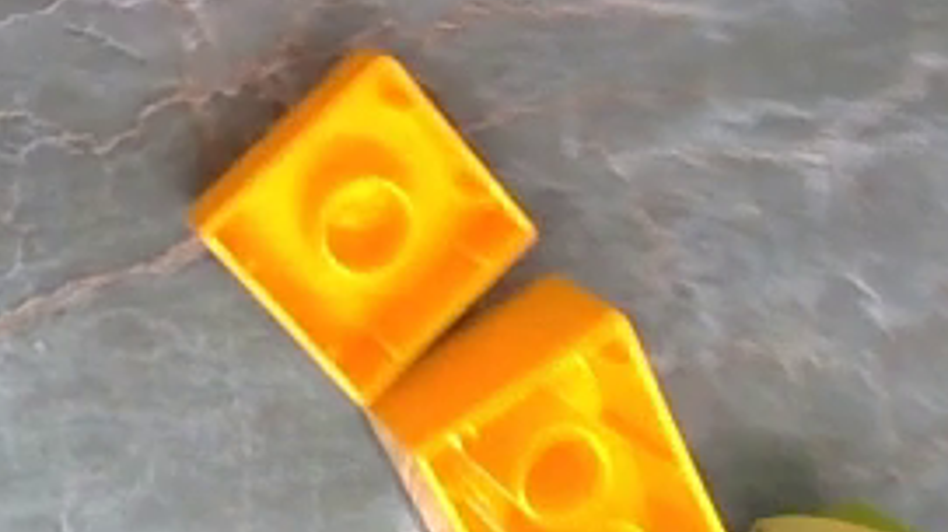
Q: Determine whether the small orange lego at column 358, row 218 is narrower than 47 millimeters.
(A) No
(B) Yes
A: (B)
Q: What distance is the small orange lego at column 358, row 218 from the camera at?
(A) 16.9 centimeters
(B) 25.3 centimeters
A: (A)
